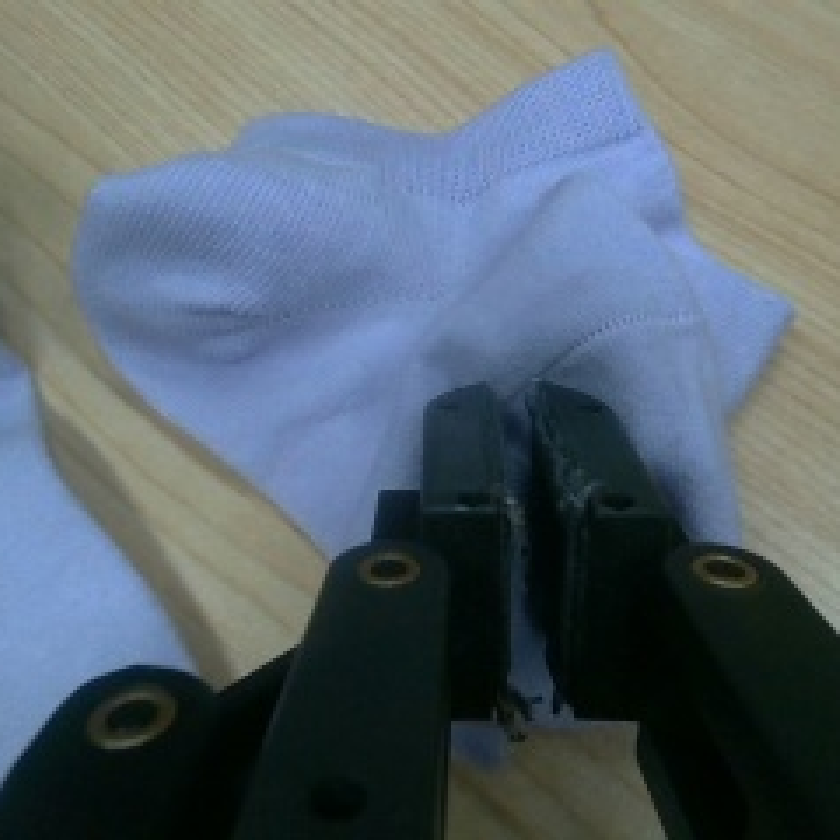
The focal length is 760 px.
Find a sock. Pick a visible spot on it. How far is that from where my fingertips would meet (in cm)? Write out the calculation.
Where the fingertips would meet: pixel (496, 463), depth ≈ 11.2 cm
Sock: pixel (337, 271), depth ≈ 10.1 cm
Forward = object depth − fingertip depth = 10.1 − 11.2 = -1.1 cm
Right of the fingertips ≈ -2.2 cm
Down from the fingertips ≈ -2.6 cm
Distance = √(forward² + right² + down²) = √((-1.1)² + (-2.2)² + (-2.6)²) = 3.6 cm
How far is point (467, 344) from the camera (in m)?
0.097
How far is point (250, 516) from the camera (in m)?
0.115
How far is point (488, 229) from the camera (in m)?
0.109
